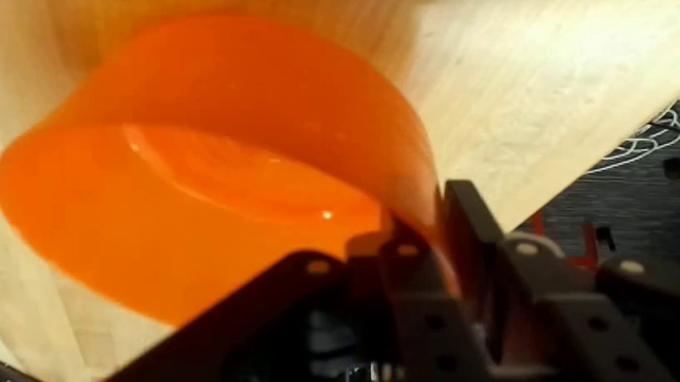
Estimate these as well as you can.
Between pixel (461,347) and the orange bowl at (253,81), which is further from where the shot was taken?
The orange bowl at (253,81)

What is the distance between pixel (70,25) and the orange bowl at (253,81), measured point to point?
7.0 cm

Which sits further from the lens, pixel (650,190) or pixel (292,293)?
Pixel (650,190)

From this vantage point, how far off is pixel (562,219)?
239.0 cm

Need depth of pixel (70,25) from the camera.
16.1 cm

